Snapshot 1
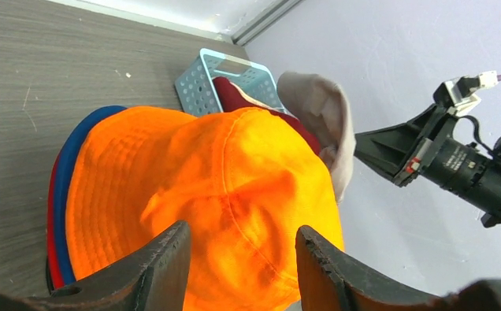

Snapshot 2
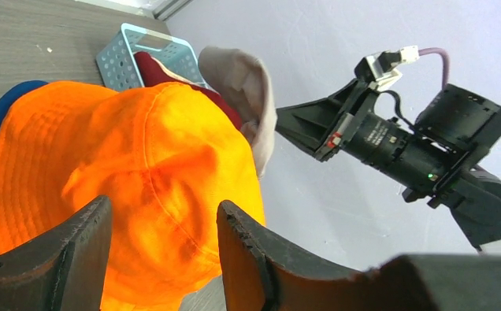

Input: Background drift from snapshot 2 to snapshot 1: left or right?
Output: Right
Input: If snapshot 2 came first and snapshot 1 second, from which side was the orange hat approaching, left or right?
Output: Left
